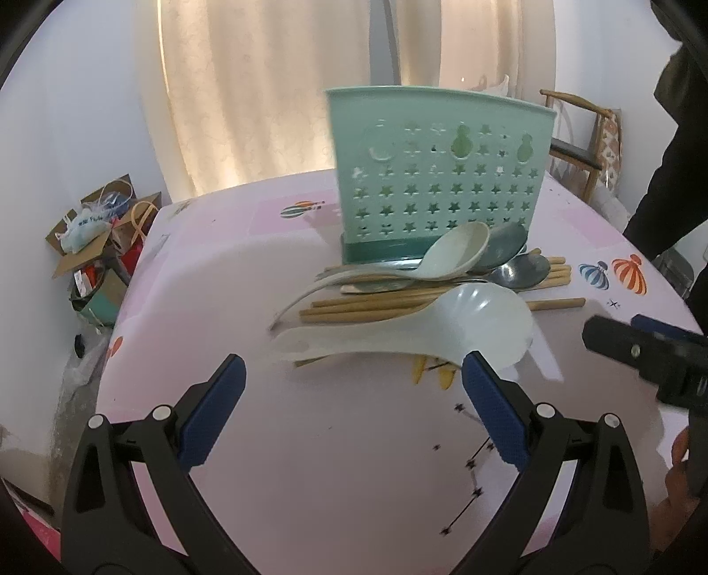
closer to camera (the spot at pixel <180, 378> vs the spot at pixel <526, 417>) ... spot at pixel <526, 417>
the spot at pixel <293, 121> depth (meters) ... 1.102
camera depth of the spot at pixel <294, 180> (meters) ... 0.405
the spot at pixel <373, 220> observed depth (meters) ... 0.206
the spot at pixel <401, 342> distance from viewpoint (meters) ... 0.163
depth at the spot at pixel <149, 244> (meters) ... 0.315
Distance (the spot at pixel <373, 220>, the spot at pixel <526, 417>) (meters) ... 0.173
